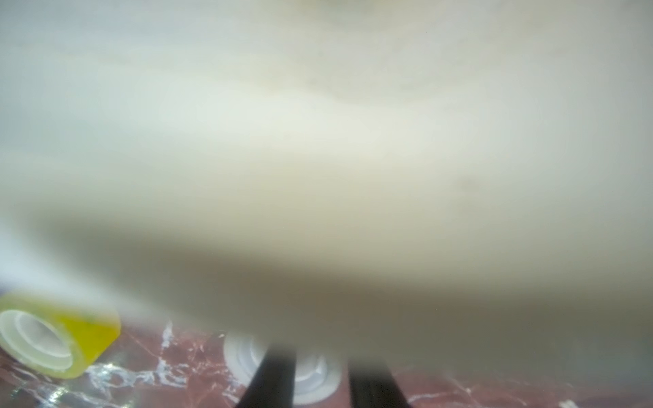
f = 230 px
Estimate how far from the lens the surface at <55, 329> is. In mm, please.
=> 100 millimeters
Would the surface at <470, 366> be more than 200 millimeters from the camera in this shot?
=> nope
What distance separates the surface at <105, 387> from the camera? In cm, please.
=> 14.7 centimeters
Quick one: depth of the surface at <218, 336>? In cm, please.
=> 11.5 centimeters
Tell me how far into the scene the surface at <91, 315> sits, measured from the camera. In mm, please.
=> 110 millimeters
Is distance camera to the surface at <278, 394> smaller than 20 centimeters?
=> yep
